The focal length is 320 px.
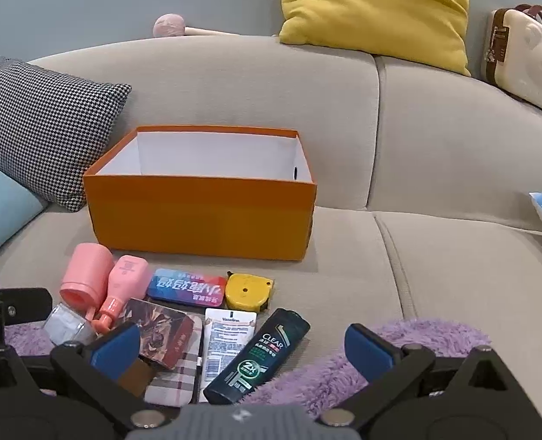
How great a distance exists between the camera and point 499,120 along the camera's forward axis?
0.55 metres

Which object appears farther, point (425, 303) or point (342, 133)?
point (342, 133)

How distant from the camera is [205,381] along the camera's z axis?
307mm

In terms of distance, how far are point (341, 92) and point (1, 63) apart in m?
0.71

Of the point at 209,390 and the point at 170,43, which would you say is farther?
the point at 170,43

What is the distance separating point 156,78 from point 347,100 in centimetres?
35.2

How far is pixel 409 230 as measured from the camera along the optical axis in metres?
0.57

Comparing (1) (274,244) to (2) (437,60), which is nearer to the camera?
(1) (274,244)

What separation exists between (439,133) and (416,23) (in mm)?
229

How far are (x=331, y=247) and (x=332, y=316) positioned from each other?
133 millimetres

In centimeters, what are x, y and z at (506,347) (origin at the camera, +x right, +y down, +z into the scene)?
(35.1, 17.9, 36.5)

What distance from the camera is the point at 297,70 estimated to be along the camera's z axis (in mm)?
556

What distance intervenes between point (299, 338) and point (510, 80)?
0.73m

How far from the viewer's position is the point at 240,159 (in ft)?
1.91

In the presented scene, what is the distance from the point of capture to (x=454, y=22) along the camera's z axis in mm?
540

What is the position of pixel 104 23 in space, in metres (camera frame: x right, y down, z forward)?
(-0.388, -0.484, 0.610)

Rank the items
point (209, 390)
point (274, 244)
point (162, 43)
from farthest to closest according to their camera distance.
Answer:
point (162, 43), point (274, 244), point (209, 390)

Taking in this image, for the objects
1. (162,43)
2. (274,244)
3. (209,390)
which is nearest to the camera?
(209,390)

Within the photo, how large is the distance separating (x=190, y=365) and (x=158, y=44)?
56.5cm

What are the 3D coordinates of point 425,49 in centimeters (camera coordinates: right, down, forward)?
(31.5, -35.1, 54.7)

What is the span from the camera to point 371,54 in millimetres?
574

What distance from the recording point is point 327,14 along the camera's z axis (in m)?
0.51

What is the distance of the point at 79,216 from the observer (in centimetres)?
53.7
